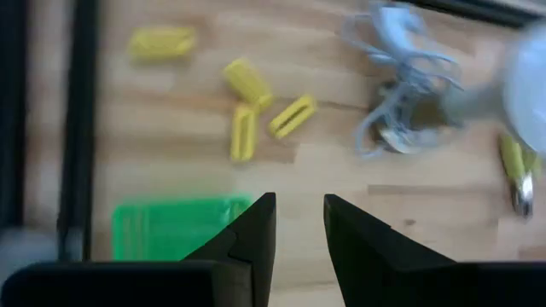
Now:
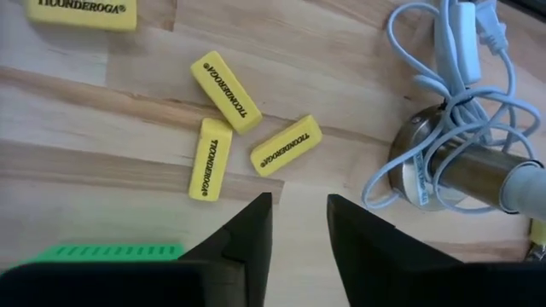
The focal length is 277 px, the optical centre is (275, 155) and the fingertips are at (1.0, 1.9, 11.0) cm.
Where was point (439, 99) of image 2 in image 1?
[394, 73]
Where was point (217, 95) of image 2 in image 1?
[242, 86]
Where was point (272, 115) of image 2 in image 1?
[280, 97]
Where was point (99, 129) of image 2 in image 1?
[169, 119]
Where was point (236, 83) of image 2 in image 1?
[253, 76]
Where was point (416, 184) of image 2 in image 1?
[394, 133]
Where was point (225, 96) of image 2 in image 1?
[247, 86]
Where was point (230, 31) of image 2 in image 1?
[244, 48]
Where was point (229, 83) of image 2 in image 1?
[248, 78]
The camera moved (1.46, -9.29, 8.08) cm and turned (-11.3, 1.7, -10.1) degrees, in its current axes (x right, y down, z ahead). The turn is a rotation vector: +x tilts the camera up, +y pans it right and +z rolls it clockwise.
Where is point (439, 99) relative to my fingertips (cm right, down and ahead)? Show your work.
In image 1: (394, 73)
Lens distortion: small
With the camera's turn undone = (394, 73) rotated by (11.3, -1.7, 10.1) degrees = (411, 35)
Parallax in y = 35 - 99 = -64 px
Pixels from centre = 35 - 155 = -120 px
Depth = (focal length * move down - pixels from centre * move ahead) / parallax = (277 * (-9.29) - (-120) * 8.08) / (-64) = (-2573.33 - (-969.6)) / (-64) = -1603.73 / (-64) = 25.1 cm
Right of the camera ~ 15.1 cm
Down from the camera ~ -5.1 cm
From the fingertips = (right, down, depth) - fingertips = (15.1, -5.1, 25.1) - (1.0, 1.9, 11.0) = (14.1, -7.0, 14.1) cm
Between the fingers? no
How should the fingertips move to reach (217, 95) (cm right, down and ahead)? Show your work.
In image 1: (242, 86)
Lens distortion: small
With the camera's turn undone = (242, 86) rotated by (11.3, -1.7, 10.1) degrees = (250, 18)
Parallax in y = 18 - 95 = -77 px
Pixels from centre = 18 - 155 = -137 px
Depth = (focal length * move down - pixels from centre * move ahead) / parallax = (277 * (-9.29) - (-137) * 8.08) / (-77) = (-2573.33 - (-1106.96)) / (-77) = -1466.37 / (-77) = 19.0 cm
Right of the camera = (x - centre x) * depth / focal length = (217 - 275) * 19.0 / 277 = -4.0 cm
Down from the camera = (y - centre y) * depth / focal length = (95 - 155) * 19.0 / 277 = -4.1 cm
From the fingertips = (right, down, depth) - fingertips = (-4.0, -4.1, 19.0) - (1.0, 1.9, 11.0) = (-5.0, -6.0, 8.0) cm
Between the fingers? no
